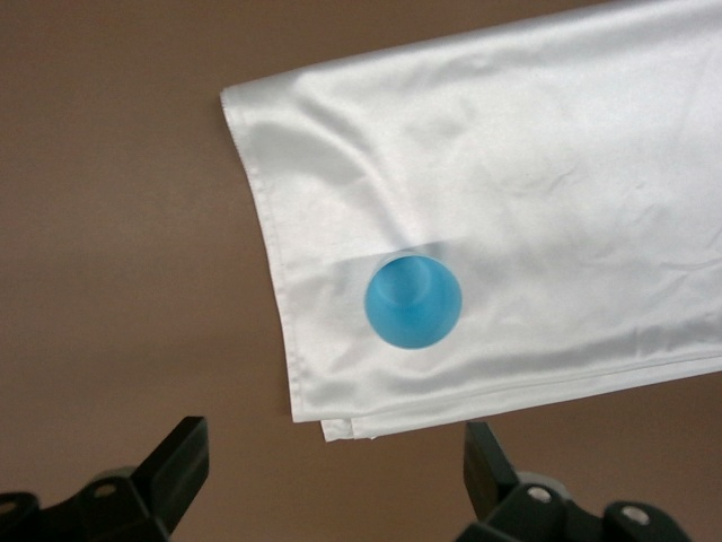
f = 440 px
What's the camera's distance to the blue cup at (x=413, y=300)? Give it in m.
0.406 metres
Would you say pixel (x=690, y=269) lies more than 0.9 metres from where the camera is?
No
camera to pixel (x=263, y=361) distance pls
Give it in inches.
17.0 inches
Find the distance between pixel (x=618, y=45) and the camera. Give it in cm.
37.5 centimetres
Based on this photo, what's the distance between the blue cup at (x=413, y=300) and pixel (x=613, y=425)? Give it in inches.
9.9 inches
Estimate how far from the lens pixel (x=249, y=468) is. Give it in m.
0.454 metres
